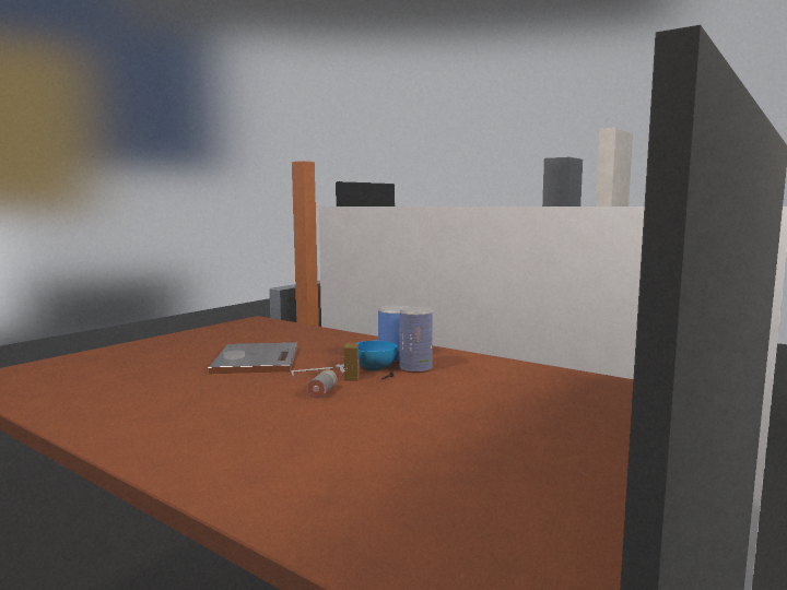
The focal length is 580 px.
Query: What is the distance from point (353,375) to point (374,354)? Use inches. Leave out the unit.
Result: 2.4
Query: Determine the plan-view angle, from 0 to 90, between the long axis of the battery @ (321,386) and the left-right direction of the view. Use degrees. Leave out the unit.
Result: 76
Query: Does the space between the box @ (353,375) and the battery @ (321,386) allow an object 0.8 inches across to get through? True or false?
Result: true
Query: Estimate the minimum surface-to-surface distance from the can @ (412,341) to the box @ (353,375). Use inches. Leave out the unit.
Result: 3.4
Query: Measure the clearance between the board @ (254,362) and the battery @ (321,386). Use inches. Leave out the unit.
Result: 4.7
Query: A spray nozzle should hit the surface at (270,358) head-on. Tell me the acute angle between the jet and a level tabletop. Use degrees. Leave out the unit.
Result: 90
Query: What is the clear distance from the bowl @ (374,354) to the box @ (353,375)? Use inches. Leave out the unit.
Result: 0.5
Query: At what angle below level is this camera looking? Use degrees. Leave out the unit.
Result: 9
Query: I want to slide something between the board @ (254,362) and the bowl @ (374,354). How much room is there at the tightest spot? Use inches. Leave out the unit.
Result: 4.9
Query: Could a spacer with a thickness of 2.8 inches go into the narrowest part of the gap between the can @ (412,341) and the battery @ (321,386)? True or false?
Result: true
